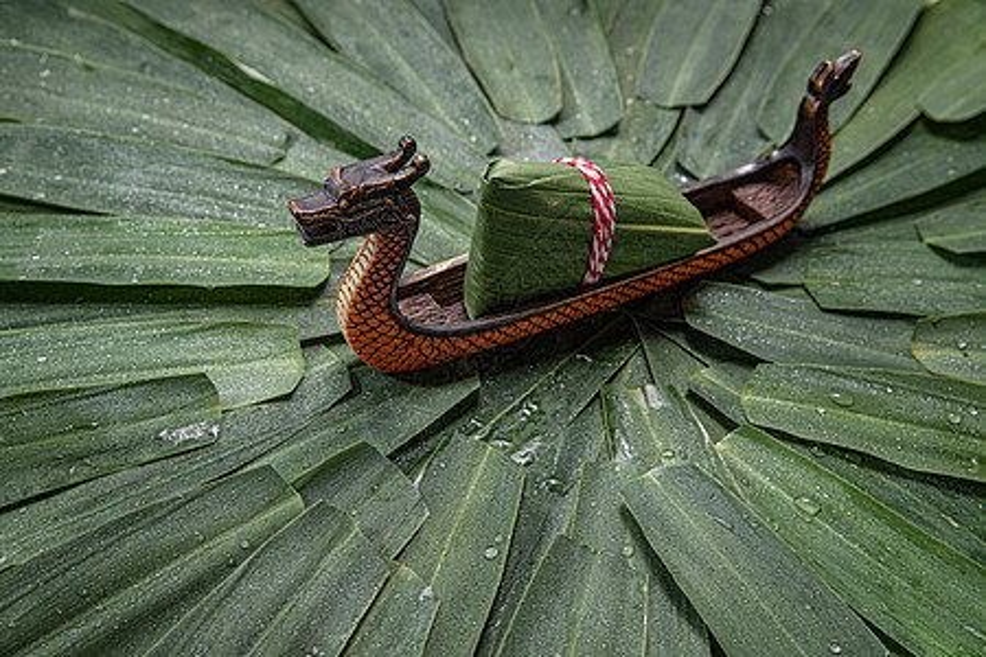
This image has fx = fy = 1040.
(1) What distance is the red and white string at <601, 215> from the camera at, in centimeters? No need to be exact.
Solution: 43 centimeters
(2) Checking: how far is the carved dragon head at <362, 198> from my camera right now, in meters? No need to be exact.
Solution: 0.38 meters
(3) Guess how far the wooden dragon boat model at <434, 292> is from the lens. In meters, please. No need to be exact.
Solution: 0.44 meters
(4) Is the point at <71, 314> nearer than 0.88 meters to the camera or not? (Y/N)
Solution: Y
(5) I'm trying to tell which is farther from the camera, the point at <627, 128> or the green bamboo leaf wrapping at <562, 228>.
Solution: The point at <627, 128>
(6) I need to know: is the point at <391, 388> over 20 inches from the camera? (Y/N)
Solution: N
